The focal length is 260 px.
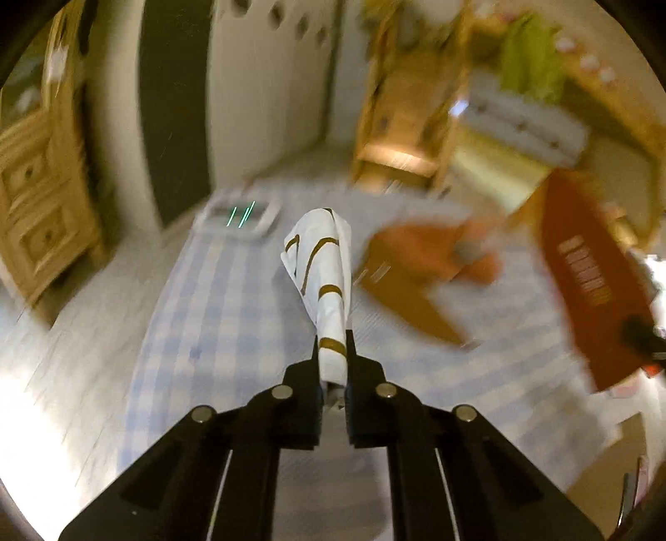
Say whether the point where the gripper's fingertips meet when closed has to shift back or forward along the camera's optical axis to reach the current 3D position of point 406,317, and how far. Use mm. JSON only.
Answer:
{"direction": "forward", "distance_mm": 74}

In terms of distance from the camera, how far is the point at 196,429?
0.061m

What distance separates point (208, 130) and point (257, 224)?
1.015 m

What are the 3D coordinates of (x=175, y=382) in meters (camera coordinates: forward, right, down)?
(0.143, -0.108, 0.069)

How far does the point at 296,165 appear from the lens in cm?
173.2

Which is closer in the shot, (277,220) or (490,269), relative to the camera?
(490,269)

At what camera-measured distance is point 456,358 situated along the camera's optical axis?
0.591ft

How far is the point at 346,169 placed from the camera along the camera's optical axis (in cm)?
175.1

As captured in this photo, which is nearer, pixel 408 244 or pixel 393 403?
pixel 393 403

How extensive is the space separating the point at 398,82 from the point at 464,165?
0.944 m

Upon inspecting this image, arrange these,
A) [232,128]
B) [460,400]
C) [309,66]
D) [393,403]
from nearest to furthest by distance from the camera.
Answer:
1. [393,403]
2. [460,400]
3. [232,128]
4. [309,66]

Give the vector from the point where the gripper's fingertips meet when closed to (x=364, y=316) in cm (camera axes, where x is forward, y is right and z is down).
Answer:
(7.4, 2.7, -0.6)

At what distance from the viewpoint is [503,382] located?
0.163 meters

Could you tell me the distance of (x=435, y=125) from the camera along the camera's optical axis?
4.136 feet

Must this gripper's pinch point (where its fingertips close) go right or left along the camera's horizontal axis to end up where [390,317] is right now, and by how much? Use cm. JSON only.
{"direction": "right", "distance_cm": 4.8}

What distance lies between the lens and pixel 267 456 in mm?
53

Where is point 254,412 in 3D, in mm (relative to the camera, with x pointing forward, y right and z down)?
(70, -24, 40)

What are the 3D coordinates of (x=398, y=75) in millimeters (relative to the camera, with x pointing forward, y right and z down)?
(1361, 479, -1493)

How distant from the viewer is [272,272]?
0.767 ft

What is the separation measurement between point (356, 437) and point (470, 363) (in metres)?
0.156

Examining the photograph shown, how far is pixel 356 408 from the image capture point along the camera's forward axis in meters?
0.071

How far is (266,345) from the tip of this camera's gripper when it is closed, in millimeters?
66

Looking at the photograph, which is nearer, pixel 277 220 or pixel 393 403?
pixel 393 403

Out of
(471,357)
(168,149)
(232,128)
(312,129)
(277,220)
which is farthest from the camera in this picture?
(312,129)

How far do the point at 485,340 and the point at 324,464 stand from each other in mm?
168

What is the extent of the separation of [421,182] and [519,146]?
5.647 feet

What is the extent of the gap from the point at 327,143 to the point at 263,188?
90.53 inches
